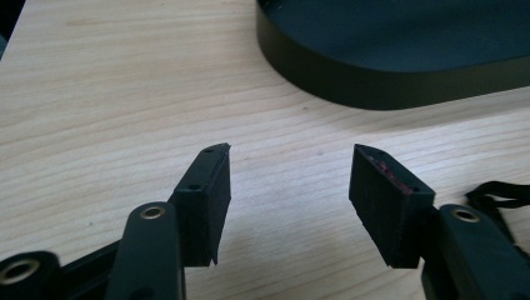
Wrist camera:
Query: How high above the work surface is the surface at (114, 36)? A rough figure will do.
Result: approximately 0cm
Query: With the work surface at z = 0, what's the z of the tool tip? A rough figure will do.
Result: approximately 2cm
